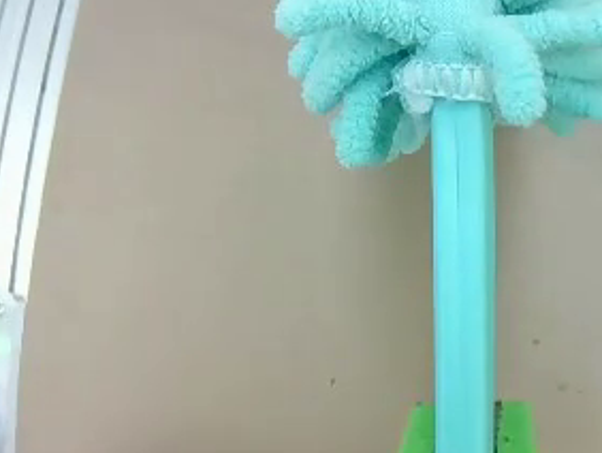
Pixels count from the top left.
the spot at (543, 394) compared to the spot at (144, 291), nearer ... The spot at (543, 394).
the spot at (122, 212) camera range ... 44 centimeters.
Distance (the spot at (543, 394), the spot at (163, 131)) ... 25 centimeters.
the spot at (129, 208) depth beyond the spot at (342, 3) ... 30 centimeters.
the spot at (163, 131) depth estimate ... 43 centimeters.
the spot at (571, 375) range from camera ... 35 centimeters.
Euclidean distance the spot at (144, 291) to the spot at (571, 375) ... 23 centimeters.
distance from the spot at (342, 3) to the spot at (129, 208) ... 32 centimeters.
